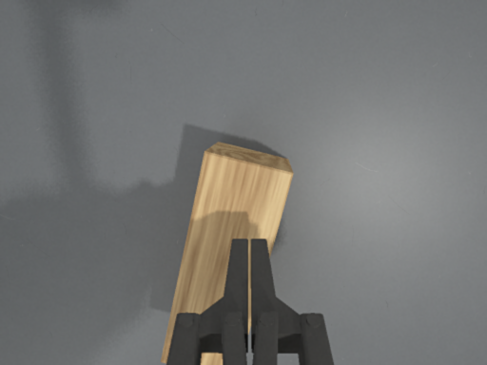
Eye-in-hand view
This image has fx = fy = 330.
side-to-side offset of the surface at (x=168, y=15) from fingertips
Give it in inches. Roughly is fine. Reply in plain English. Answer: 2 inches to the left to line up with the surface at (x=168, y=15).
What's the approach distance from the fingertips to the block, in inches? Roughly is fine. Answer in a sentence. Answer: The block is 1 inch ahead.
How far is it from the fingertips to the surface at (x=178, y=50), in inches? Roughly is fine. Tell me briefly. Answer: About 5 inches.
